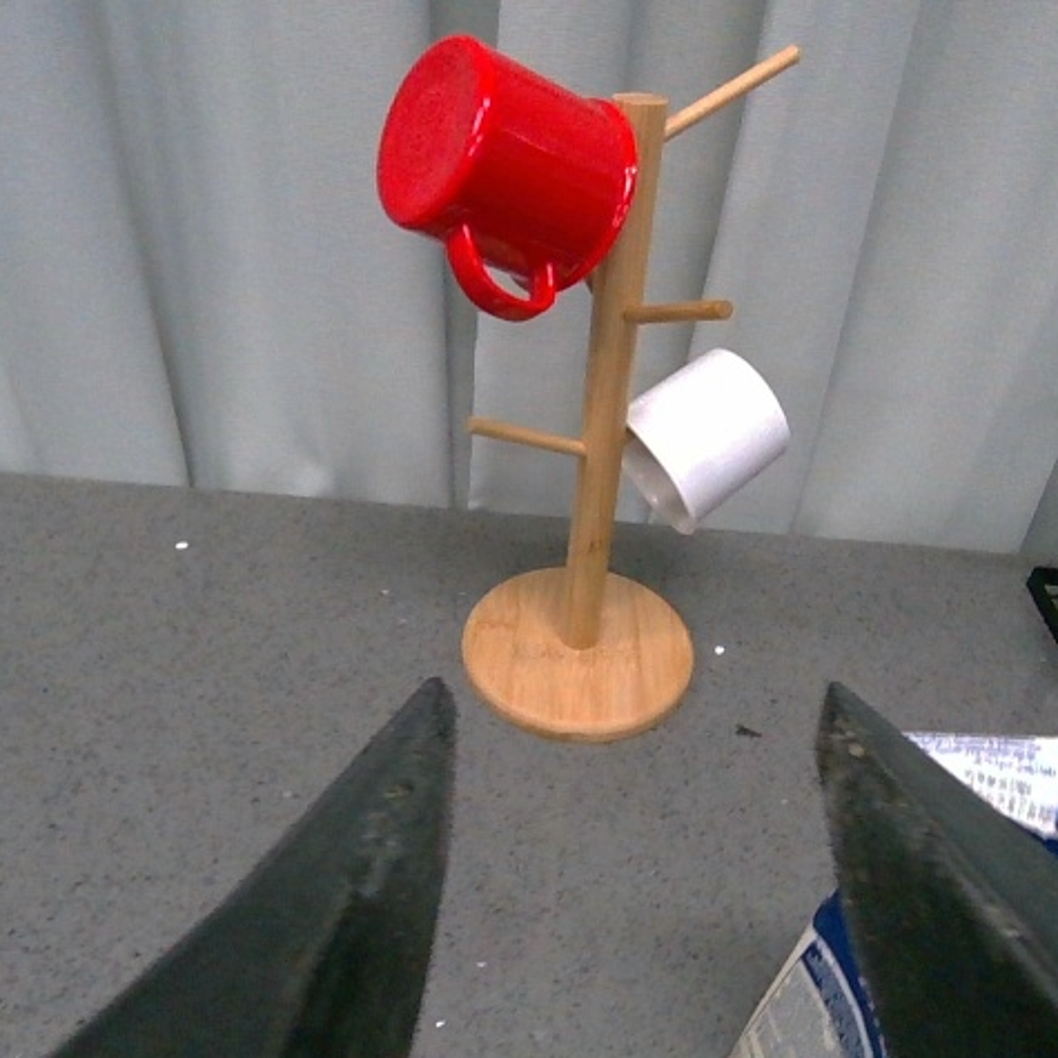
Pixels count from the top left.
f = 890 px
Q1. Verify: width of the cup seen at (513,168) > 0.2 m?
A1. nope

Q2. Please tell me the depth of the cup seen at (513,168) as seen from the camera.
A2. around 0.296 m

